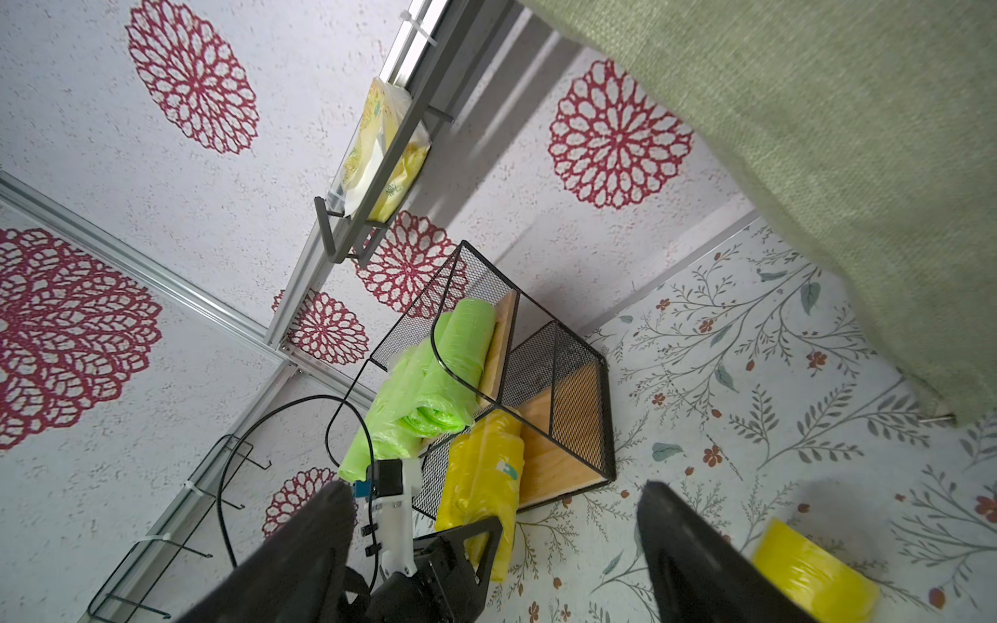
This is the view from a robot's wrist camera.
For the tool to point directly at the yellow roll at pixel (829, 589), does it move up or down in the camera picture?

It has to go down to point at the yellow roll at pixel (829, 589).

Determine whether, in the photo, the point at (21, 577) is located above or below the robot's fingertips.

The point at (21, 577) appears below the robot's fingertips in the photo.

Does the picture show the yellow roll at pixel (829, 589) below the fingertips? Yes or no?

Yes.

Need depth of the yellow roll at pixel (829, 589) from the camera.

Maybe 18.2 cm.

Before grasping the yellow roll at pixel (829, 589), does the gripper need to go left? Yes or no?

No

